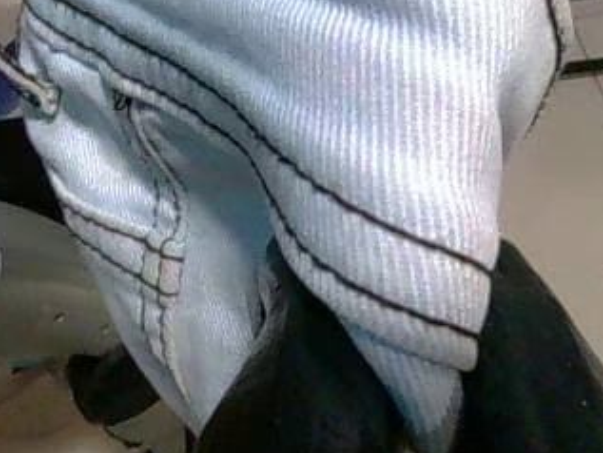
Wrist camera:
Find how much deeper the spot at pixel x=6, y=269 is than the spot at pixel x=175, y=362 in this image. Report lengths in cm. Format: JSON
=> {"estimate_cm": 30}
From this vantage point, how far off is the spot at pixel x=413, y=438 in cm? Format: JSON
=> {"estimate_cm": 6}
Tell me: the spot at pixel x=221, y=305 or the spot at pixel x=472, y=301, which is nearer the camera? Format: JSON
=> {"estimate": "spot at pixel x=472, y=301"}
